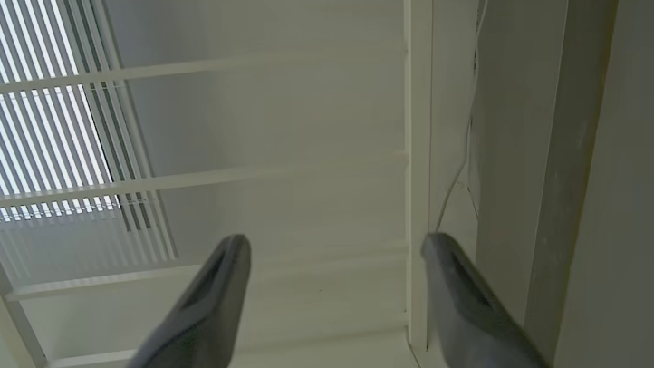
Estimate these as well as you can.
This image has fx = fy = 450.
depth of pixel (565, 321)
In inches, please. No need to be exact.
31
Pick the nearer of pixel (639, 121) and pixel (67, 4).
pixel (639, 121)
Give the depth of pixel (278, 203) relative to the camera. In inches, please. No need to be exact.
41
Depth check: which is nearer the camera, pixel (178, 23) or pixel (562, 90)?
pixel (562, 90)
Is pixel (499, 348) less than 6.2 inches from the camera?
Yes.
Calculate the distance from pixel (499, 348) to pixel (278, 203). In inches, please. No need to be exact.
39
